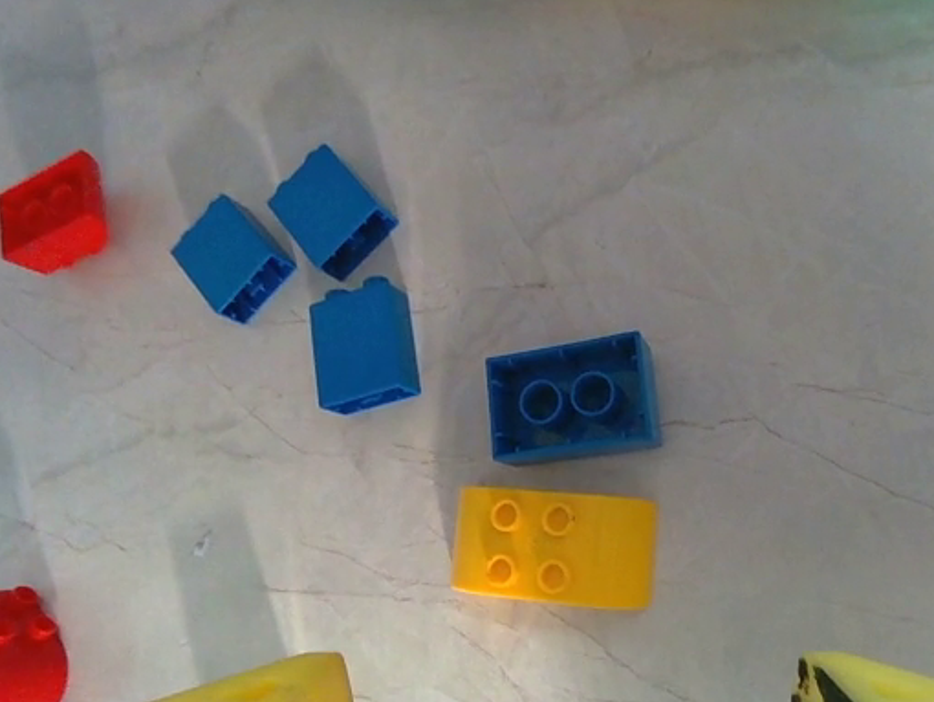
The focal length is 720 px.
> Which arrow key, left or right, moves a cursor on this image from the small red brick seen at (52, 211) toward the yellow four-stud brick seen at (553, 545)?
right
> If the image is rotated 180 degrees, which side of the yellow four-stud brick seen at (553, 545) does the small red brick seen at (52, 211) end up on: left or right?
right
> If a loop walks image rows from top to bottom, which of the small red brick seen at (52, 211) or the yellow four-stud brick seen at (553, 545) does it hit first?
the small red brick
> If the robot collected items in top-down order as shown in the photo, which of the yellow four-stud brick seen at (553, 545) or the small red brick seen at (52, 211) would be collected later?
the yellow four-stud brick
